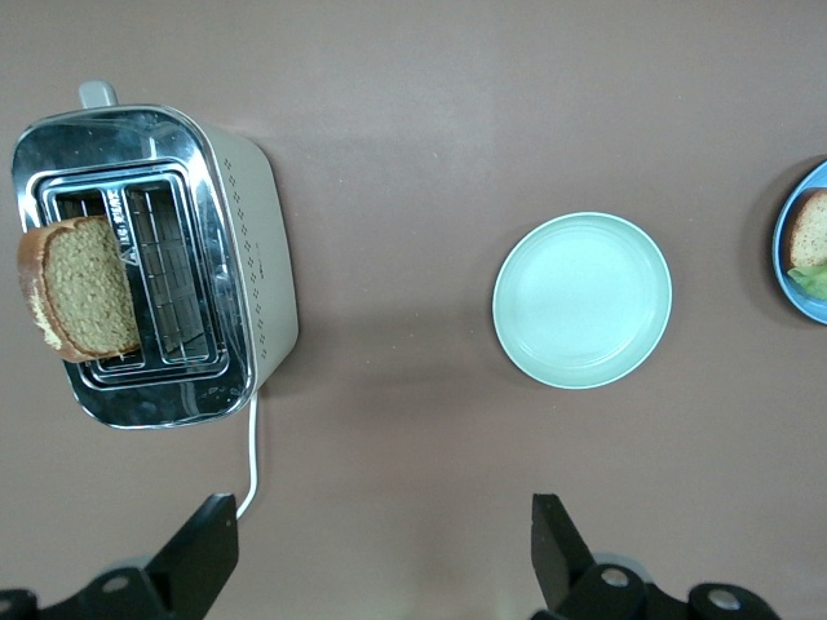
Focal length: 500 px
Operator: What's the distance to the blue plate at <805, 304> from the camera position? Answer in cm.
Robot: 56.1 centimetres
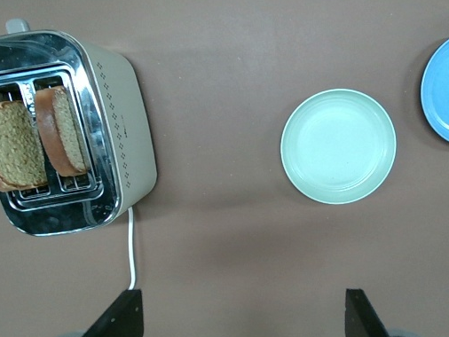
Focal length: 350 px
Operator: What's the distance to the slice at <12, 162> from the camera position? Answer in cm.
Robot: 40.0 centimetres
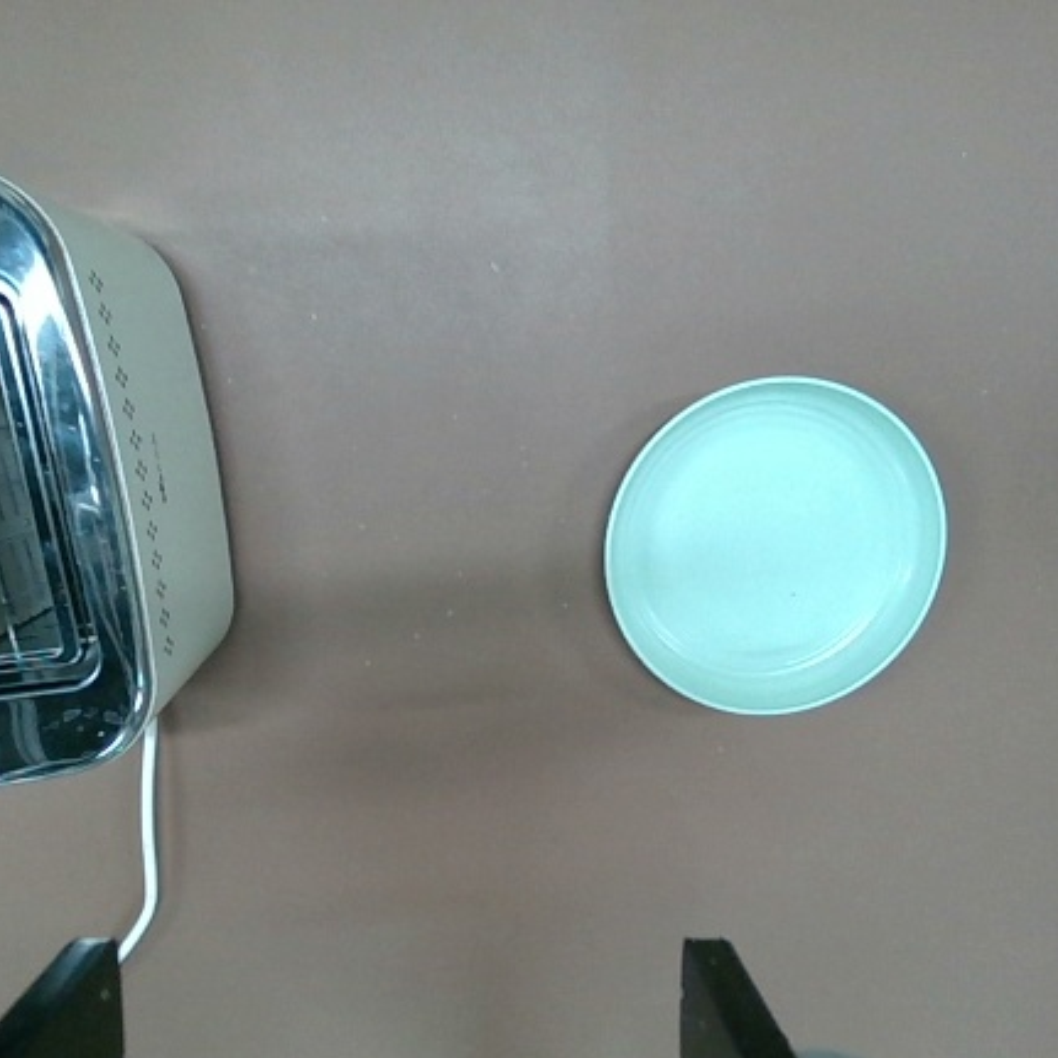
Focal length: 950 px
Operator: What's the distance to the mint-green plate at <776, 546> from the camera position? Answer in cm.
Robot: 56.8 centimetres
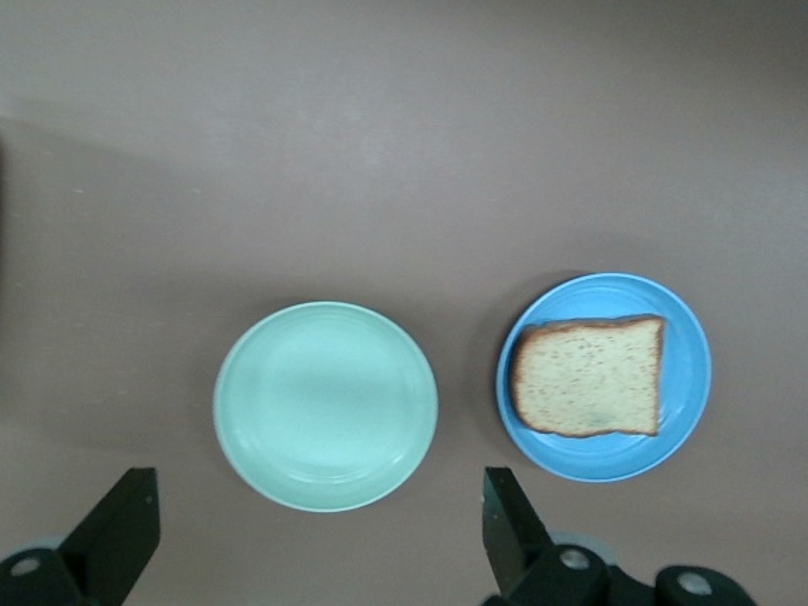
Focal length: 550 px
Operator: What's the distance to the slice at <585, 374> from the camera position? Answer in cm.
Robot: 50.8 centimetres
